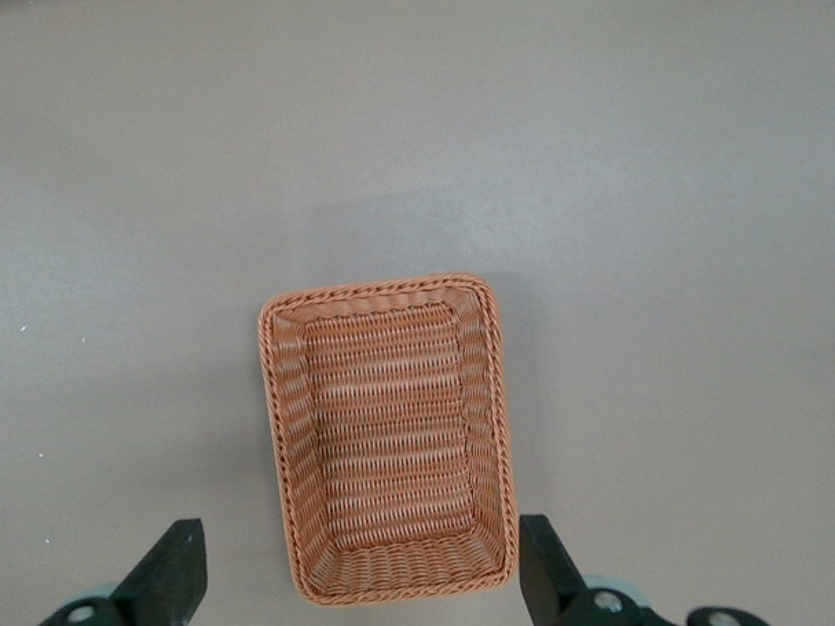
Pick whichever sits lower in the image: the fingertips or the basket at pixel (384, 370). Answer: The fingertips
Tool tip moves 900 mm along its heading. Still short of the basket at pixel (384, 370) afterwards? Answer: No
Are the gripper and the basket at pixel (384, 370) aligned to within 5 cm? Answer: Yes
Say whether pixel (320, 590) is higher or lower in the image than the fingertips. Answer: Lower
